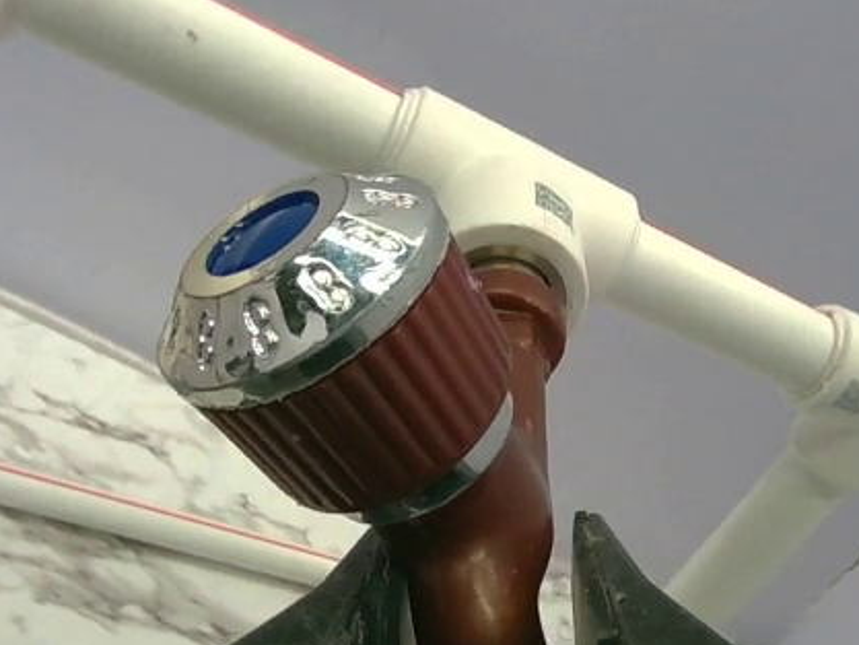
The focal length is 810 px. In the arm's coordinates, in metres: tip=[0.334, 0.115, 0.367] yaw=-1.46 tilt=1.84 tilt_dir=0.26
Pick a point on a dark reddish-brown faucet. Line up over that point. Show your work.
Dark reddish-brown faucet: pixel (369, 367)
Going straight down, the gripper lands at: (497, 536)
Gap right in the picture ≈ -0.035 m
Gap up in the picture ≈ -0.037 m, after correcting for the viewing angle (in raw pixels, the point is above the landing spot)
Picture right, in the arm's axes = (cos(yaw), sin(yaw)) = (cos(-1.46), sin(-1.46)) = (0.111, -0.994)
Picture up, in the arm's axes = (-sin(yaw), cos(yaw)) = (0.994, 0.111)
Move = gap right × picture right + gap up × picture up = -0.035 × (0.111, -0.994) + (-0.037) × (0.994, 0.111) = (-0.041, 0.031) m
Target = tip + move = (0.334, 0.115) + (-0.041, 0.031) = (0.293, 0.146) m
Distance to move = √((-0.041)² + 0.031²) = 0.051 m
Already lined up (within 0.02 m)? 0.051 ≥ 0.02, so no
